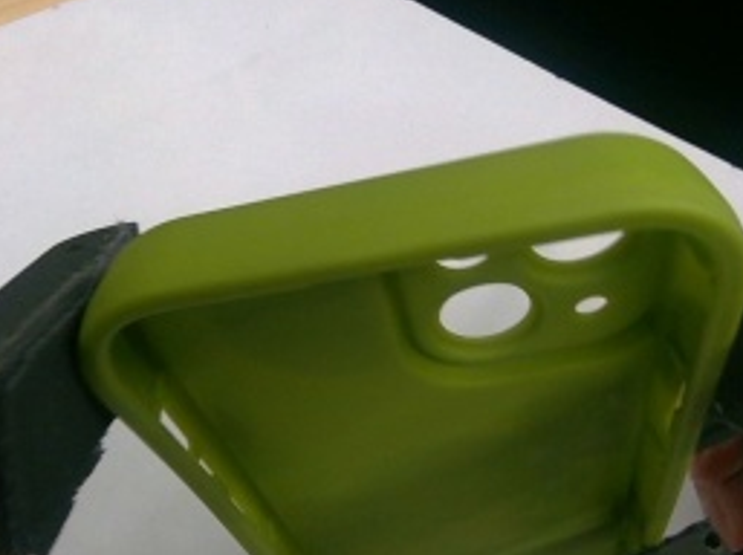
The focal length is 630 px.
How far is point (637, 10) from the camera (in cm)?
83.0
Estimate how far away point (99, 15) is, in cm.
35.9
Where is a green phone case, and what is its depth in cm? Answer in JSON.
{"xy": [414, 380], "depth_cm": 8.8}
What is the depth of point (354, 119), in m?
0.345
